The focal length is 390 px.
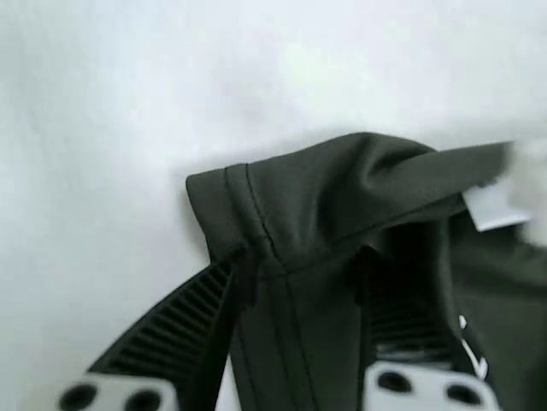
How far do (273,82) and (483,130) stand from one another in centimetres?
6.9

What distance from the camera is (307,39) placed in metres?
0.124

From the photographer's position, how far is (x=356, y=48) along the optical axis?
0.405ft

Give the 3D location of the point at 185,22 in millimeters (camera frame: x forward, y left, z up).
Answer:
(125, 25, 57)

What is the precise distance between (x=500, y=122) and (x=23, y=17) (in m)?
0.158

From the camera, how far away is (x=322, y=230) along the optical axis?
0.126 meters

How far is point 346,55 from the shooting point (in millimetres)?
124

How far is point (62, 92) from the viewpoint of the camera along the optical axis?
129mm

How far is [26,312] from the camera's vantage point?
0.139m

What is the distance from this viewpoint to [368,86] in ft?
0.411

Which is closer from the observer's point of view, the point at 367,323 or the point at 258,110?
the point at 367,323

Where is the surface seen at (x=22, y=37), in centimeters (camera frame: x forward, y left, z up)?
(12.8, 8.0, 5.3)

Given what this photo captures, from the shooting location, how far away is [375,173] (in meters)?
0.119

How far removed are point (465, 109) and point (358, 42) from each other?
0.040 meters

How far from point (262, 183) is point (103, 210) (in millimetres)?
56

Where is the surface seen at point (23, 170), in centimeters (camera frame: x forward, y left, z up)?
(13.3, 8.2, 1.0)

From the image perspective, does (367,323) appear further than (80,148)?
No

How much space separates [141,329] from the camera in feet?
0.304

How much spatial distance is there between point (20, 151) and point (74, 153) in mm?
19

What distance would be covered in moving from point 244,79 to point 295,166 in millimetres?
33
